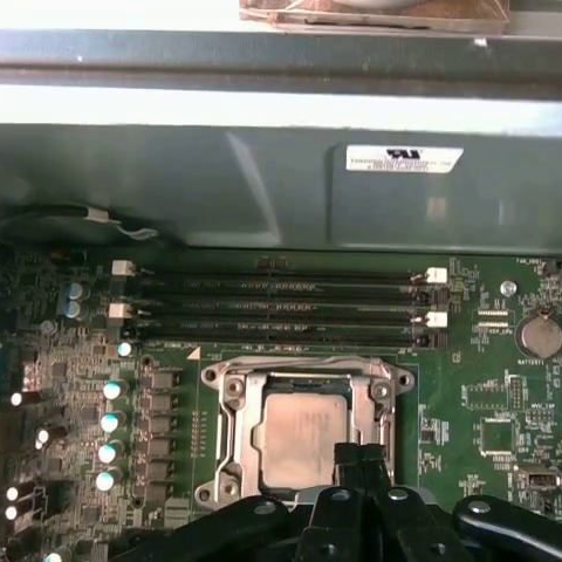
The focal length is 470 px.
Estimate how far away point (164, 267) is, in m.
0.232
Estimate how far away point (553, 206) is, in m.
0.166
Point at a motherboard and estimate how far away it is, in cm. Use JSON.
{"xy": [185, 381], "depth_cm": 22.5}
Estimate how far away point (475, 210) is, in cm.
17.1
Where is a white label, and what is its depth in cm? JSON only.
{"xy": [362, 157], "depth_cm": 12.7}
